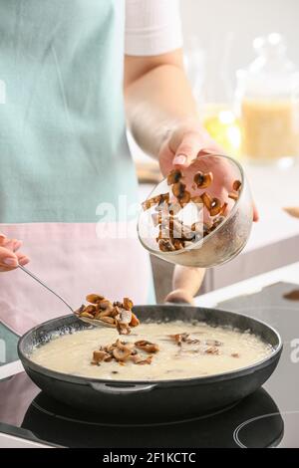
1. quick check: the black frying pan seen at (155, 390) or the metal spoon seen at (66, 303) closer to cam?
the black frying pan
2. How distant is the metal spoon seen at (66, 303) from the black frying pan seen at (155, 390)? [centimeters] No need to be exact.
31 centimeters
